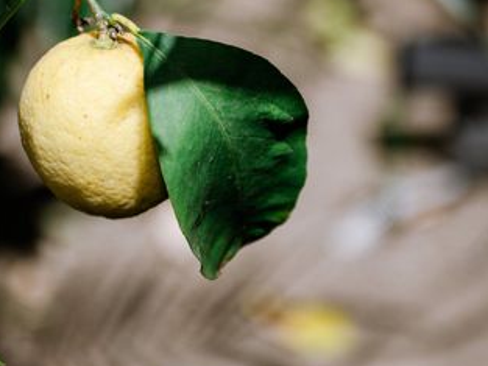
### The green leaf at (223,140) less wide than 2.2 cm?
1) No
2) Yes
1)

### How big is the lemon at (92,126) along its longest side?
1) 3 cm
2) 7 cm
2)

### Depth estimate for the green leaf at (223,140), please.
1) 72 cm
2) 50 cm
2)

